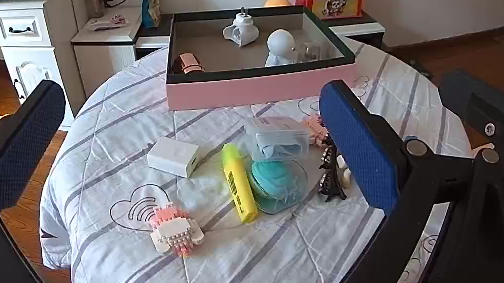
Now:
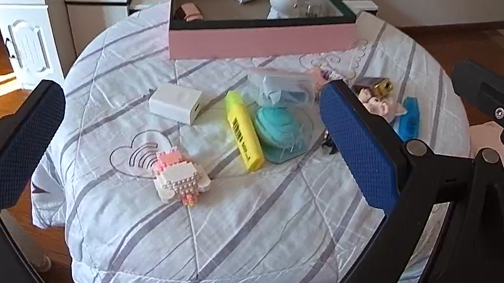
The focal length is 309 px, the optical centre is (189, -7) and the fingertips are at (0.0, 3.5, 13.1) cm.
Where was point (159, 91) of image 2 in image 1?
[157, 145]
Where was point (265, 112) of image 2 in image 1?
[259, 166]
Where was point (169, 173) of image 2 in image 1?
[164, 228]
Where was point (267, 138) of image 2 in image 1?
[261, 192]
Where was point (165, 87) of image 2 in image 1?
[162, 142]
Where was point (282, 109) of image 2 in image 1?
[276, 162]
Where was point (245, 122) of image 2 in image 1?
[240, 176]
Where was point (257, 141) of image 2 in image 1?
[251, 194]
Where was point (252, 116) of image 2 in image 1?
[247, 169]
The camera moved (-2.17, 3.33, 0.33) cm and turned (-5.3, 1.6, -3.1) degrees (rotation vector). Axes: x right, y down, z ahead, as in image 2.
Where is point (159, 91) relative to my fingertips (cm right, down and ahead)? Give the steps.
Match in image 1: (157, 145)
Lens distortion: too large to triangulate
Estimated depth ≈ 33.1 cm
Right of the camera ≈ -3.3 cm
Down from the camera ≈ 10.9 cm
From the fingertips = (right, down, depth) - fingertips = (-3.3, 10.9, 33.1) - (0.0, 3.5, 13.1) = (-3.3, 7.4, 20.0) cm
Between the fingers? no
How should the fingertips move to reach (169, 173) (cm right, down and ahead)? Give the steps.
Match in image 1: (164, 228)
Lens distortion: too large to triangulate
Estimated depth ≈ 22.2 cm
Right of the camera ≈ -1.6 cm
Down from the camera ≈ 14.8 cm
From the fingertips = (right, down, depth) - fingertips = (-1.6, 14.8, 22.2) - (0.0, 3.5, 13.1) = (-1.6, 11.3, 9.1) cm
Between the fingers? no
